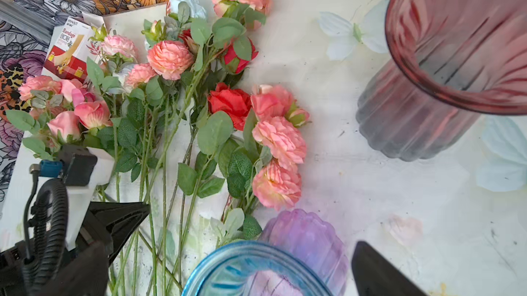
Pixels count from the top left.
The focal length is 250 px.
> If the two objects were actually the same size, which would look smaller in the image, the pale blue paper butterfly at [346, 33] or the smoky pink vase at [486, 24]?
The pale blue paper butterfly
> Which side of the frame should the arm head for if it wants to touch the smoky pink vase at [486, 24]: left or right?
Right
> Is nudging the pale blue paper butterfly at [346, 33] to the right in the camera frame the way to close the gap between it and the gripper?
No
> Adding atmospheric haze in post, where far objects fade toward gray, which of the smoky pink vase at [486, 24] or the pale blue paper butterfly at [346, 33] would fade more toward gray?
The pale blue paper butterfly
